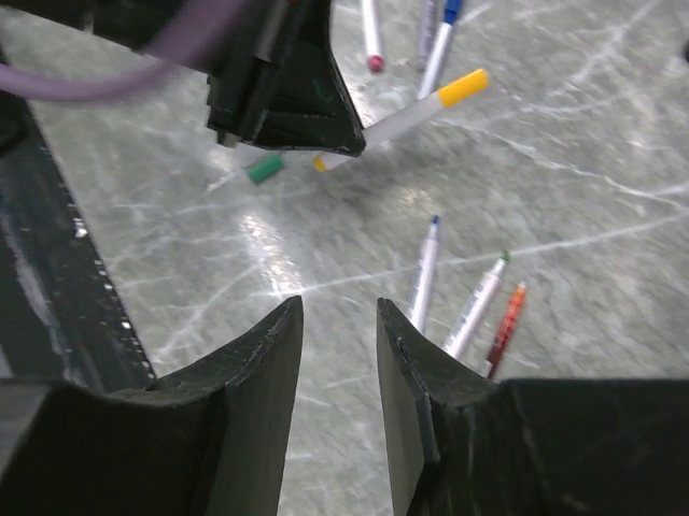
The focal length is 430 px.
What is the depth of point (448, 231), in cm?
32.2
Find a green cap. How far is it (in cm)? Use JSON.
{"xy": [269, 166], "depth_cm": 34.5}
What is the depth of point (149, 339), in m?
0.35
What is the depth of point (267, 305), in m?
0.34
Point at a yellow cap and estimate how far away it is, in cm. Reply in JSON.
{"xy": [472, 83], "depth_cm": 25.5}
